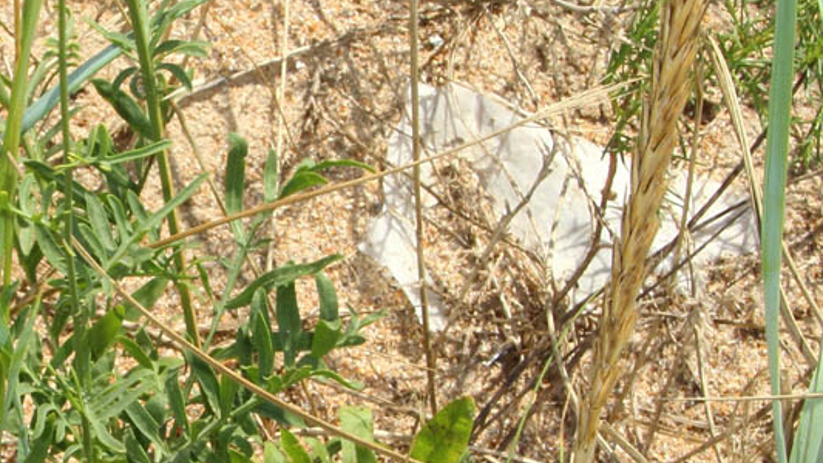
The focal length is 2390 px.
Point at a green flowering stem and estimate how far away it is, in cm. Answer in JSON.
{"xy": [65, 47], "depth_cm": 74.1}
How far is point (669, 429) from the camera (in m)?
1.006
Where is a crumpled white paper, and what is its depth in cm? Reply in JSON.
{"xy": [541, 196], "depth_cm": 106.0}
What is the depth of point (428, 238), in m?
1.037
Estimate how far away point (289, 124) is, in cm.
106.4
